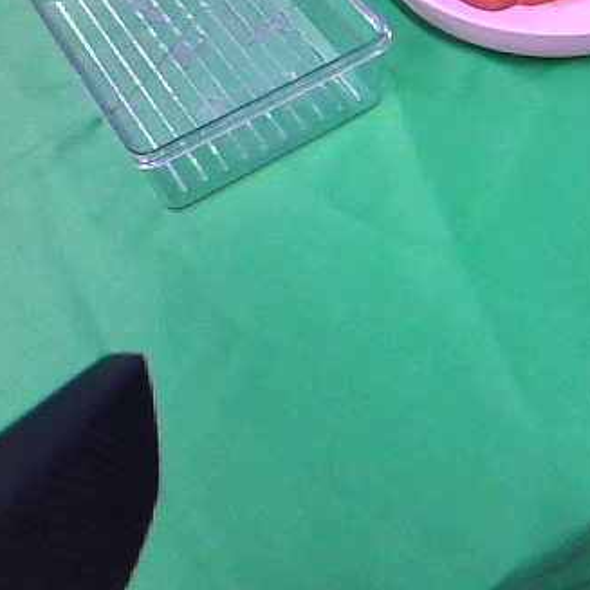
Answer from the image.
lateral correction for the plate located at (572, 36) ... right
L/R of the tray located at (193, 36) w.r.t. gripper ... left
